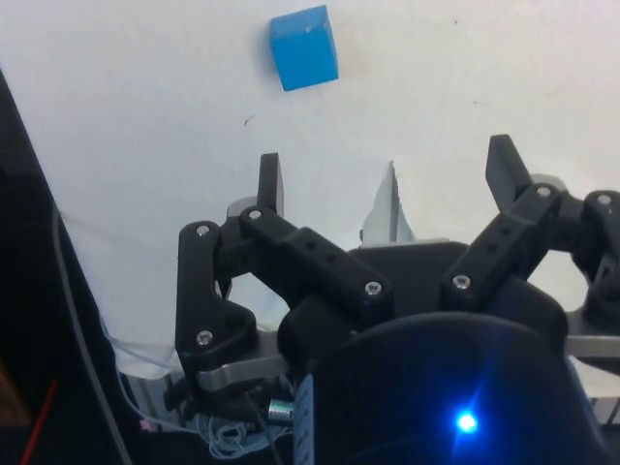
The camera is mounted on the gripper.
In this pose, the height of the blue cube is 5.5cm.
